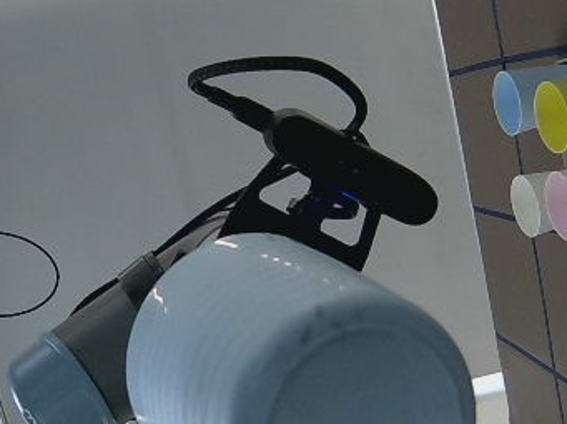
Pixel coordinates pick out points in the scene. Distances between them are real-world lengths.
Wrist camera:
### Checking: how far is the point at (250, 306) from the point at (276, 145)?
0.17 m.

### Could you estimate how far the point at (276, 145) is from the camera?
0.39 m.

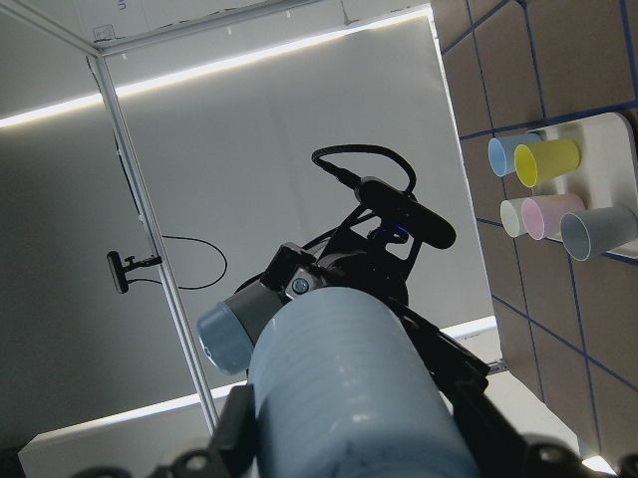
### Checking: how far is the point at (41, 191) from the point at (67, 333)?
0.78 m.

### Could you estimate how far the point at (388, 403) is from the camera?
0.13 m.

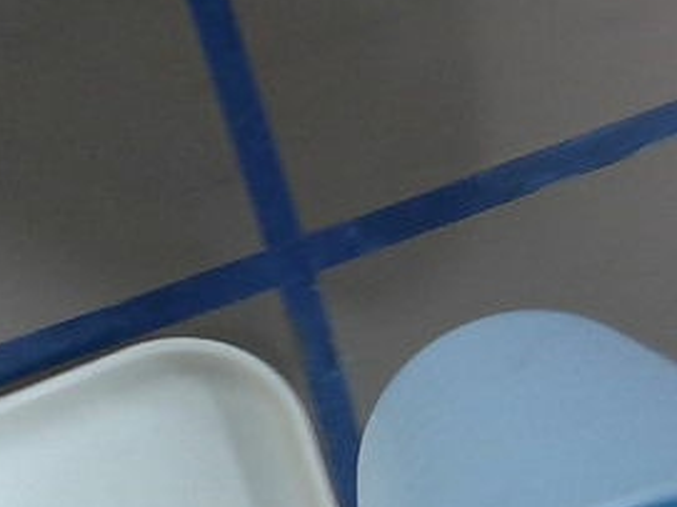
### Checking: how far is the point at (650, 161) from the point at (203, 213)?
0.12 m.

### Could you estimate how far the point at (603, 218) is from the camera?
0.31 m.

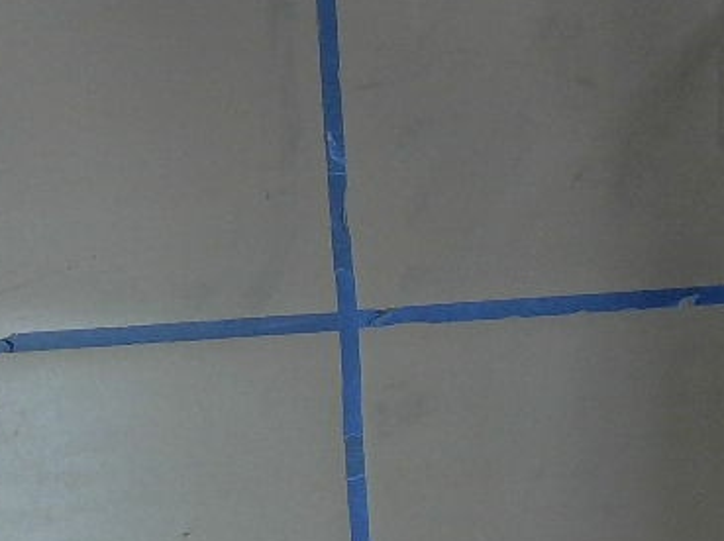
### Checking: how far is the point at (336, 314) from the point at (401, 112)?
0.11 m.

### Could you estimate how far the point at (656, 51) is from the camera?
0.49 m.

